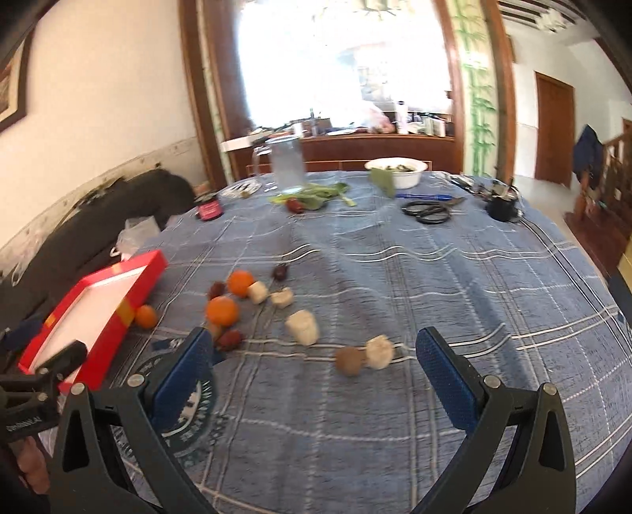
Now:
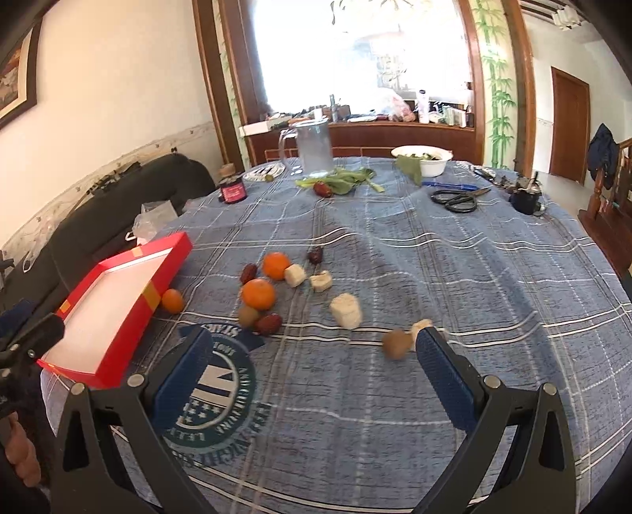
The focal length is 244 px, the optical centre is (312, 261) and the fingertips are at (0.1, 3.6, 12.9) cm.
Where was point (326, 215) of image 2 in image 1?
[293, 232]
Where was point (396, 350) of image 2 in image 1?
[349, 367]
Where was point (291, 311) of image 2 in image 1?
[253, 327]
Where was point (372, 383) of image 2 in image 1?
[326, 398]
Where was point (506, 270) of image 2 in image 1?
[475, 281]
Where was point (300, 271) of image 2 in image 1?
[262, 288]
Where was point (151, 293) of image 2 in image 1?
[125, 309]
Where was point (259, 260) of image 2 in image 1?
[227, 277]
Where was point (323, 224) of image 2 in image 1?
[290, 241]
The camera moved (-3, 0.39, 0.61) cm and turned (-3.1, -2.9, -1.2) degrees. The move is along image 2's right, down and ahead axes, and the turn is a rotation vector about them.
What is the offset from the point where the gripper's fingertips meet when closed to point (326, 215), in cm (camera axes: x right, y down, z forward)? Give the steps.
Same point in image 1: (293, 232)
Lens distortion: small
With the camera's turn undone = (293, 232) rotated by (3.1, 2.9, 1.2) degrees = (306, 218)
Disparity in x = 306 - 326 = -20 px
Pixels from centre = 306 - 312 = -6 px
Depth = (focal length · move right - pixels from centre · move ahead) / disparity = (244 · (-3) - (-6) · 0.61) / (-20) = (-732 - (-3.66)) / (-20) = -728.34 / (-20) = 36.4 cm
Right of the camera = (x - centre x) · depth / focal length = (326 - 312) · 36.4 / 244 = 2.1 cm
Down from the camera = (y - centre y) · depth / focal length = (215 - 261) · 36.4 / 244 = -6.9 cm
From the fingertips = (right, down, depth) - fingertips = (2.1, -6.9, 36.4) - (0.1, 3.6, 12.9) = (2.0, -10.5, 23.5) cm
Would the fingertips close on that exact spot? no
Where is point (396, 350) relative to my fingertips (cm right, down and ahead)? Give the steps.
Same point in image 1: (349, 367)
Lens distortion: too large to triangulate
Estimated depth ≈ 17.4 cm
Right of the camera ≈ 6.6 cm
Down from the camera ≈ 7.0 cm
From the fingertips = (right, down, depth) - fingertips = (6.6, 7.0, 17.4) - (0.1, 3.6, 12.9) = (6.5, 3.4, 4.5) cm
Would the fingertips close on that exact spot? no
